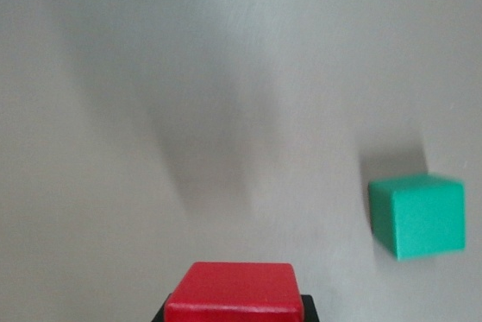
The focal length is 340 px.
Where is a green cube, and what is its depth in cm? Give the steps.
Position in the image: (418, 209)
Edge pixels: (372, 222), (464, 209)
Size in the image = √((464 - 372)² + (222 - 209)²) = 93 px
Actual size ≈ 6.5 cm
Depth = focal length · actual size / size in the image = 340 · 6.5 / 93 = 23.8 cm
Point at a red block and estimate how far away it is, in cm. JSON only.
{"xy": [234, 314], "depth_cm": 11.4}
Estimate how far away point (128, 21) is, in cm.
24.5
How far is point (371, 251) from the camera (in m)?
0.282
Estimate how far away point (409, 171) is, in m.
0.266
